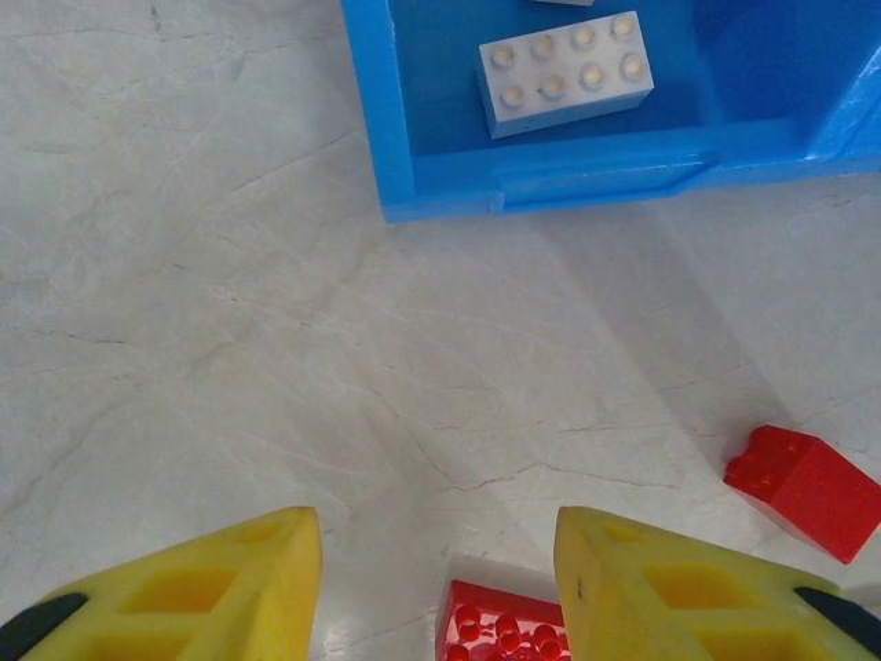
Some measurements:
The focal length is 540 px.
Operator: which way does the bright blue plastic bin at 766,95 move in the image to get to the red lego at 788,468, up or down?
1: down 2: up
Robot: 1: down
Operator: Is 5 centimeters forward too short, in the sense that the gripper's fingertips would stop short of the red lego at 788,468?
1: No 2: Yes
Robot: 2: Yes
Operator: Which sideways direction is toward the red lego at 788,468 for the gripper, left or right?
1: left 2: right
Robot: 2: right
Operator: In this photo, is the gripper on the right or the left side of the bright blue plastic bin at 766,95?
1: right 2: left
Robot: 2: left
